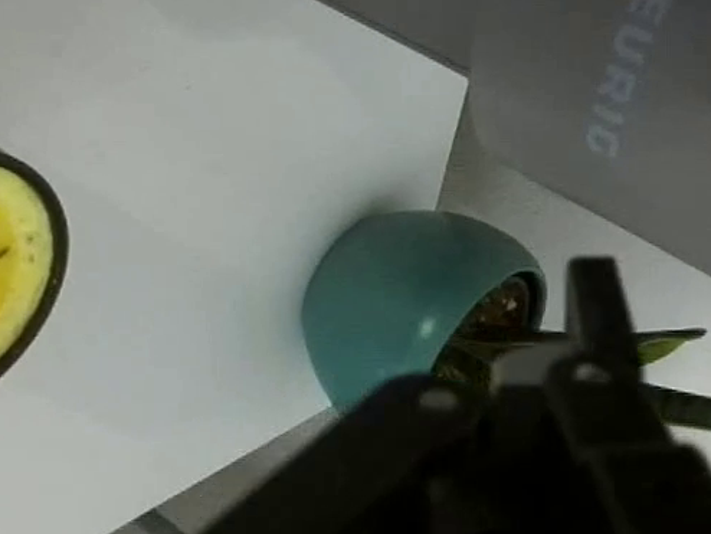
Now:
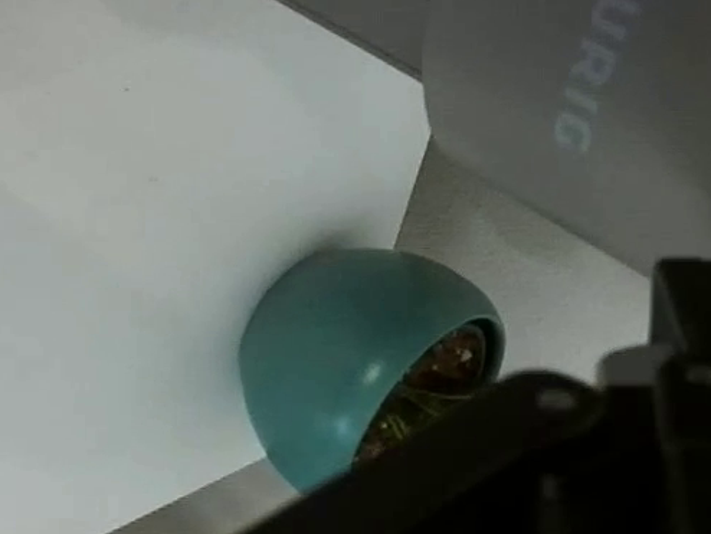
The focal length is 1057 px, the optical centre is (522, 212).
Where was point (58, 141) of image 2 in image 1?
[131, 141]
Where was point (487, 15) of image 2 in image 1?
[521, 41]
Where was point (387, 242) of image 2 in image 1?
[430, 202]
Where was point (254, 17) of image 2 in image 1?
[297, 10]
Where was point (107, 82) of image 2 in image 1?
[170, 84]
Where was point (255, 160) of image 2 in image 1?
[305, 139]
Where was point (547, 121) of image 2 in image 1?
[578, 132]
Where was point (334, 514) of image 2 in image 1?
on the gripper
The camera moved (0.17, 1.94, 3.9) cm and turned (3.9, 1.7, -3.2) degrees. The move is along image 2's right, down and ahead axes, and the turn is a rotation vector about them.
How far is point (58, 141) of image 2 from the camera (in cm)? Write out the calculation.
Match in image 1: (131, 141)
Lens distortion: small
Without the rotation = (131, 141) rotated by (-3.9, -1.7, 3.2) degrees = (99, 190)
Shift in y = 190 − 141 = 49 px
Pixels from centre = 190 − 212 = -22 px
Depth = (focal length × move down − pixels from centre × move ahead) ÷ shift = (1057 × 1.94 − (-22) × 3.9) ÷ 49 = (2050.58 − (-85.8)) ÷ 49 = 2136.38 ÷ 49 = 43.6 cm
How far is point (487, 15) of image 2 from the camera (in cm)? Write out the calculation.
Match in image 1: (521, 41)
Lens distortion: small
Without the rotation = (521, 41) rotated by (-3.9, -1.7, 3.2) degrees = (497, 113)
Shift in y = 113 − 15 = 98 px
Pixels from centre = 113 − 212 = -99 px
Depth = (focal length × move down − pixels from centre × move ahead) ÷ shift = (1057 × 1.94 − (-99) × 3.9) ÷ 98 = (2050.58 − (-386.1)) ÷ 98 = 2436.68 ÷ 98 = 24.9 cm
